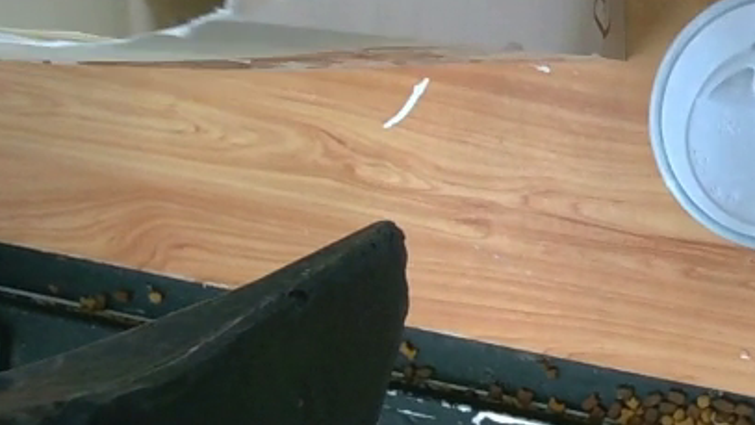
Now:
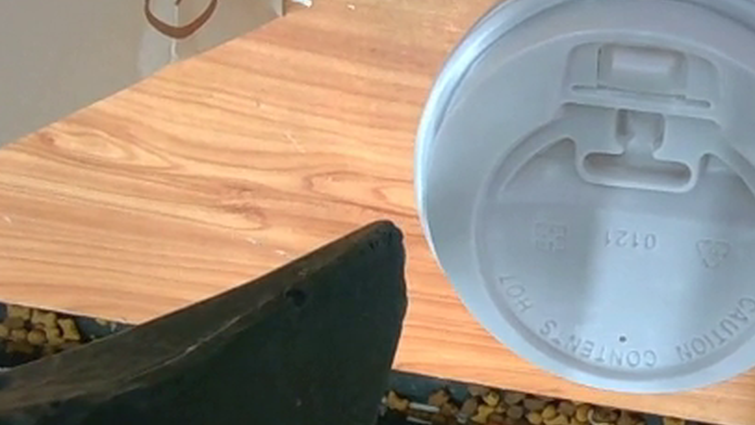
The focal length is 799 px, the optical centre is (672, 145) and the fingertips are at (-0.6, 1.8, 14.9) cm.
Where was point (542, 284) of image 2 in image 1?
[717, 158]
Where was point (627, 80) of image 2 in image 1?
out of view
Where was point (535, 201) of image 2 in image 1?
[723, 104]
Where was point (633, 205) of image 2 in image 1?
out of view
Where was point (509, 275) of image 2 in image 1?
[699, 149]
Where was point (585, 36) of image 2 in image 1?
out of view
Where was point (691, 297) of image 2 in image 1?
out of view
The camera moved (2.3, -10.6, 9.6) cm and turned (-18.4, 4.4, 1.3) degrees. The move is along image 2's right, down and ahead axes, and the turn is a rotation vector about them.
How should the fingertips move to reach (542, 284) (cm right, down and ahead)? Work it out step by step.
Match in image 1: (717, 158)
Lens distortion: small
With the camera's turn undone = (717, 158) rotated by (18.4, -4.4, -1.3) degrees = (653, -107)
Parallax in y = -107 - 284 = -391 px
Pixels from centre = -107 - 145 = -252 px
Depth = (focal length * move down - pixels from centre * move ahead) / parallax = (799 * (-10.6) - (-252) * 9.6) / (-391) = (-8469.4 - (-2419.2)) / (-391) = -6050.2 / (-391) = 15.5 cm
Right of the camera = (x - centre x) * depth / focal length = (542 - 672) * 15.5 / 799 = -2.5 cm
Down from the camera = (y - centre y) * depth / focal length = (284 - 145) * 15.5 / 799 = 2.7 cm
From the fingertips = (right, down, depth) - fingertips = (-2.5, 2.7, 15.5) - (-0.6, 1.8, 14.9) = (-1.9, 0.9, 0.6) cm
Would closing now pinch that exact spot? yes
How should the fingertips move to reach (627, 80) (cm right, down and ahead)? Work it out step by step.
Match in image 1: out of view, so can't triangulate
Depth by eye ≈ 13.3 cm
Right of the camera = (x - centre x) * depth / focal length = (627 - 672) * 13.3 / 799 = -0.7 cm
Down from the camera = (y - centre y) * depth / focal length = (80 - 145) * 13.3 / 799 = -1.1 cm
From the fingertips = (right, down, depth) - fingertips = (-0.7, -1.1, 13.3) - (-0.6, 1.8, 14.9) = (-0.1, -2.9, -1.6) cm
Would closing now pinch that exact spot? no
